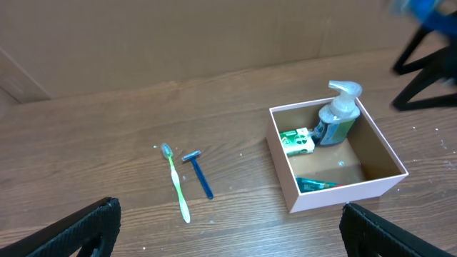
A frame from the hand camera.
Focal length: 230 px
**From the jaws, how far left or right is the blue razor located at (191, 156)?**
Left 8.6 centimeters.

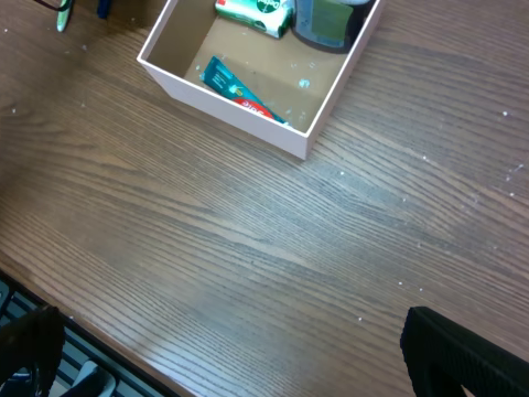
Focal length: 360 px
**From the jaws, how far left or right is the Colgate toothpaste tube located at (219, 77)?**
Left 1.1 centimeters.

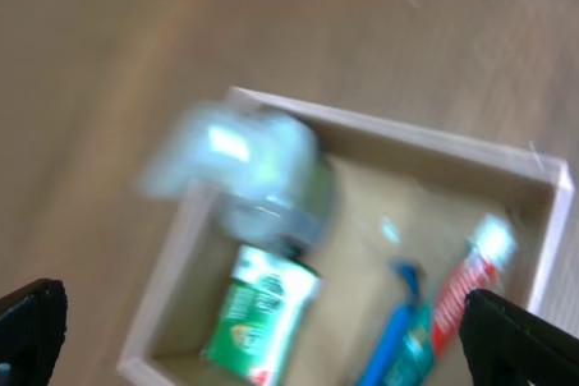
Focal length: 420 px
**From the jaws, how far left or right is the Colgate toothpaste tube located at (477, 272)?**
Right 14.3 centimeters.

